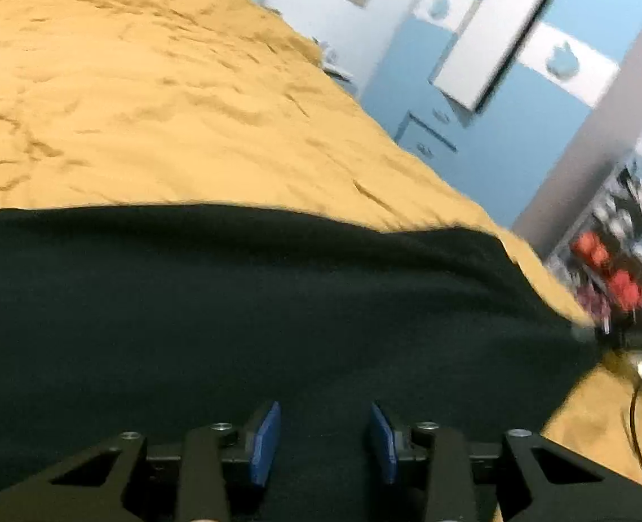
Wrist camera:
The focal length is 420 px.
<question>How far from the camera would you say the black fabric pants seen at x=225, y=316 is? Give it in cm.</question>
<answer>18.8 cm</answer>
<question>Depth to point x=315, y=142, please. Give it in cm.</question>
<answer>52.3 cm</answer>
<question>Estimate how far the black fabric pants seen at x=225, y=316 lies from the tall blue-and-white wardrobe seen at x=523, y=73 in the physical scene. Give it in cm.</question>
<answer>162.0 cm</answer>
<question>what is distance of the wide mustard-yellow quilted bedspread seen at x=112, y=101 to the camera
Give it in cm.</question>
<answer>38.6 cm</answer>
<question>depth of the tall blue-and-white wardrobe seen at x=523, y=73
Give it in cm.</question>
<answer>136.7 cm</answer>
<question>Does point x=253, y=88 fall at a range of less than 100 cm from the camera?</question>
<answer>yes</answer>
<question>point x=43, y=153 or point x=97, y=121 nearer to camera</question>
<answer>point x=43, y=153</answer>
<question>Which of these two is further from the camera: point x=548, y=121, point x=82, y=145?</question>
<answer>point x=548, y=121</answer>
